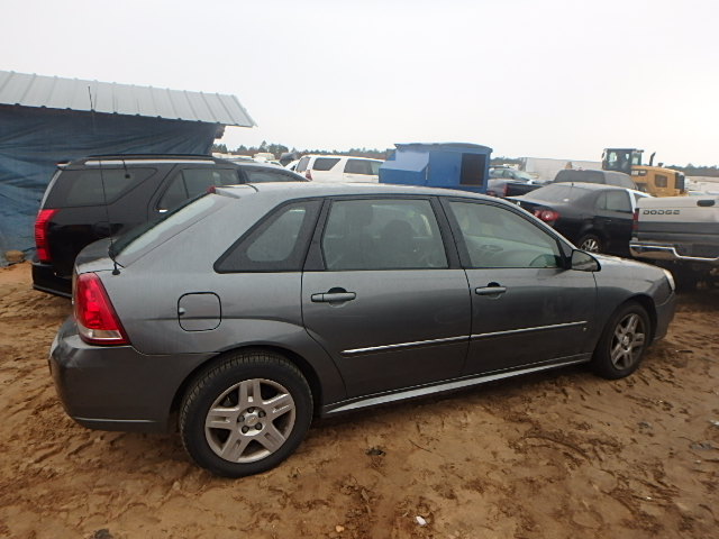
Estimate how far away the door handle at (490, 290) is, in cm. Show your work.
Edges: (474, 289), (506, 289)
Real size ≈ 19.2 cm
Size in pixels = 506 - 474 = 32 px
Focal length ≈ 440 px
Distance from the camera = focal length * real size / size in pixels = 440 * 19.2 / 32 = 264.0 cm
